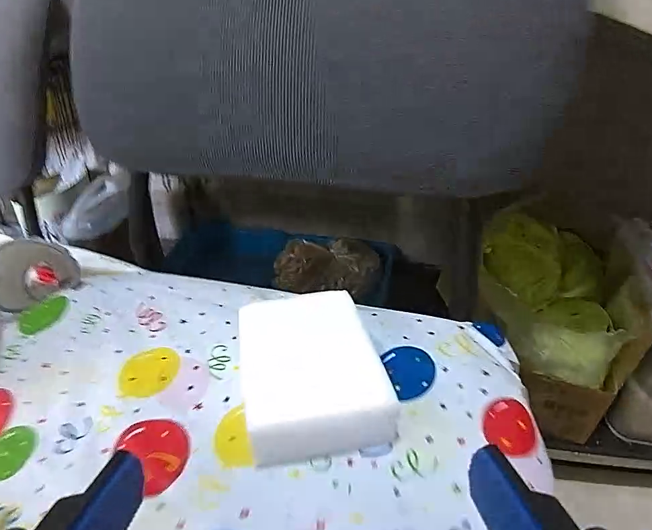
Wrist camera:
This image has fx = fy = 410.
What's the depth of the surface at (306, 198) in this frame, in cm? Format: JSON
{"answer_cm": 89.5}
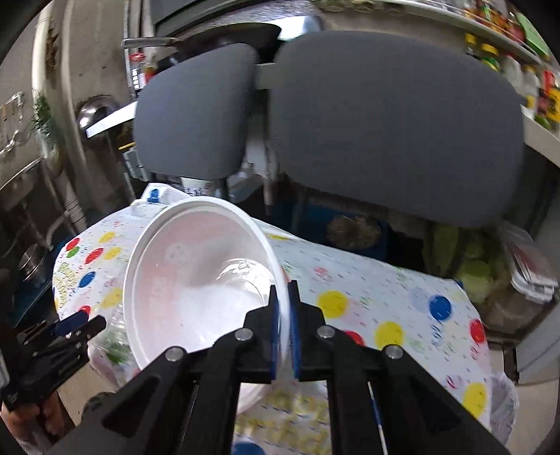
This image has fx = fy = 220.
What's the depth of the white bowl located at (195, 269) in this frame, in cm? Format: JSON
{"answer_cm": 17.3}
